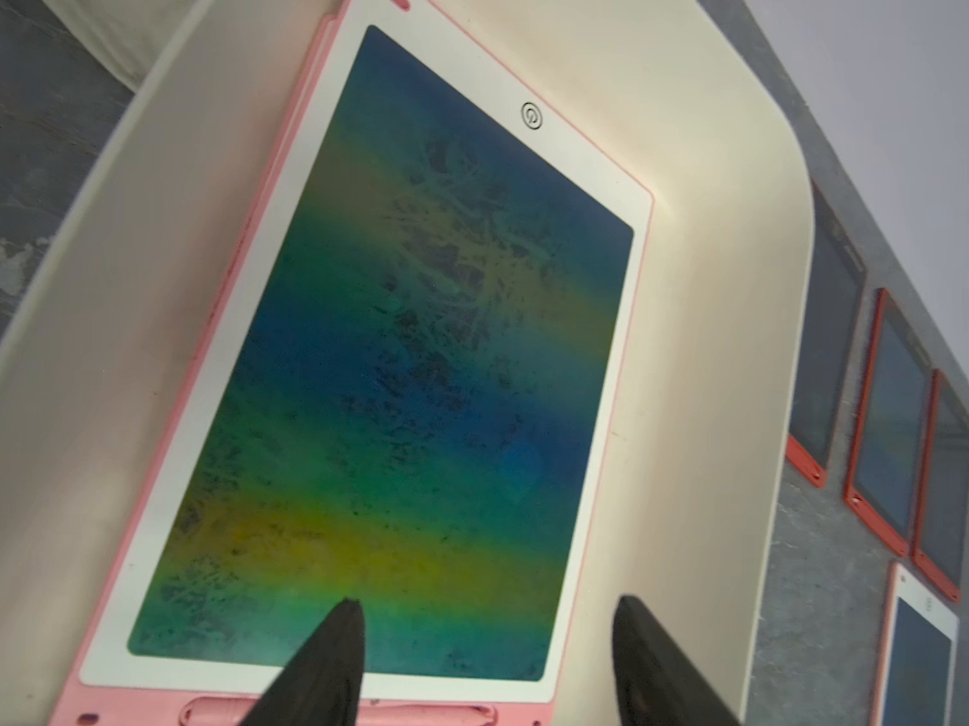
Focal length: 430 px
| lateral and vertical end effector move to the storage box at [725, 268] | right 135 mm; up 33 mm |
